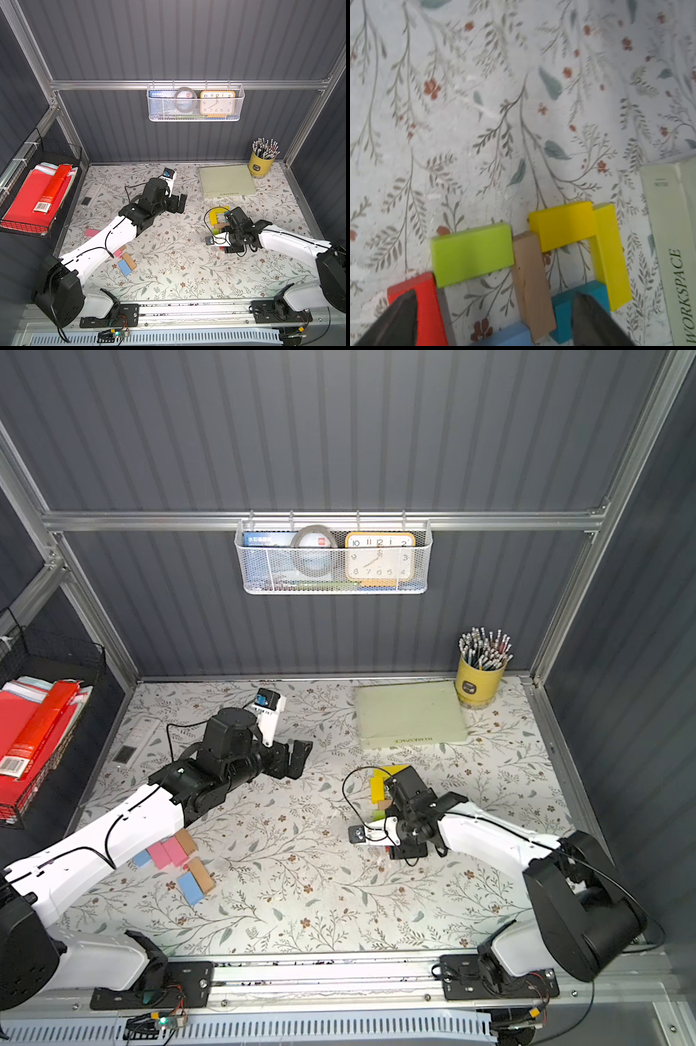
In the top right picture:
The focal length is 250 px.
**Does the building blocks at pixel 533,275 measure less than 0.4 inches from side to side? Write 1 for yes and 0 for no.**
0

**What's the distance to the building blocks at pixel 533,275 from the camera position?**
approximately 20.5 centimetres

